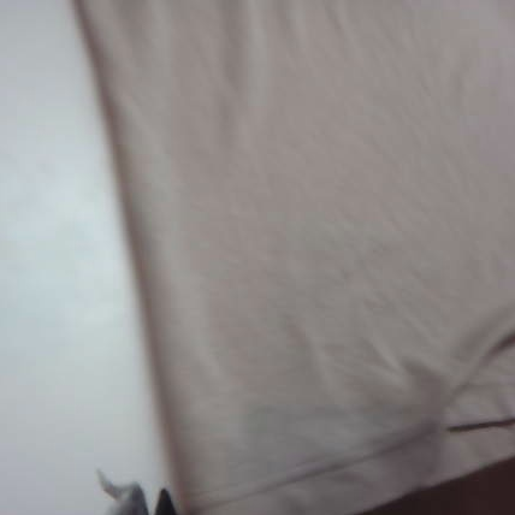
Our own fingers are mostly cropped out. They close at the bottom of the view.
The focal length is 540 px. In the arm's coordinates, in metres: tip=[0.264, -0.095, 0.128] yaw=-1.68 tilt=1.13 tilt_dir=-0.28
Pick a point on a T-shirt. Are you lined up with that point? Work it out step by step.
T-shirt: at (335, 266)
Going straight down, the gripper lands: below the picture
Offset right in the picture ≈ 0.120 m
Offset up in the picture ≈ 0.154 m
Picture right, in the arm's axes = (cos(yaw), sin(yaw)) = (cos(-1.68), sin(-1.68)) = (-0.109, -0.994)
Picture up, in the arm's axes = (-sin(yaw), cos(yaw)) = (0.994, -0.109)
Move = offset right · picture right + offset up · picture up = 0.120 · (-0.109, -0.994) + 0.154 · (0.994, -0.109) = (0.140, -0.136) m
Target = tip + move = (0.264, -0.095) + (0.140, -0.136) = (0.404, -0.231) m
Length of the move = √(0.140² + (-0.136)²) = 0.195 m
Lined up (within 0.02 m)? 0.195 ≥ 0.02, so no
